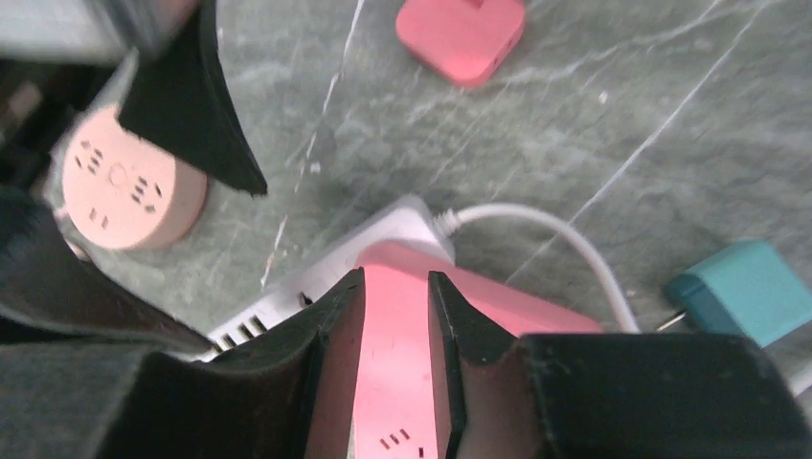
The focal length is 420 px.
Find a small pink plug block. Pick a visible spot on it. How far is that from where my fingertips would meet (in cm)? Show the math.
Where the fingertips would meet: pixel (397, 279), depth ≈ 14.9 cm
Small pink plug block: pixel (461, 38), depth ≈ 23.5 cm
Ahead = object depth - fingertip depth = 23.5 - 14.9 = 8.6 cm
Right of the fingertips ≈ 3.3 cm
Down from the fingertips ≈ -12.6 cm
Total distance = √(ahead² + right² + down²) = √(8.6² + 3.3² + (-12.6)²) = 15.6 cm
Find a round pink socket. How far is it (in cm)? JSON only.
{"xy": [119, 190], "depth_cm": 28.1}
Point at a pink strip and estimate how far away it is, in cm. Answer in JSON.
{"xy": [397, 362], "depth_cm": 20.1}
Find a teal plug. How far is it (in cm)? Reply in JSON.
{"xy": [742, 287], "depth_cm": 18.6}
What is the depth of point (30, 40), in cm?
10.3
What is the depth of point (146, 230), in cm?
27.4
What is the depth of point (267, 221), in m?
0.28
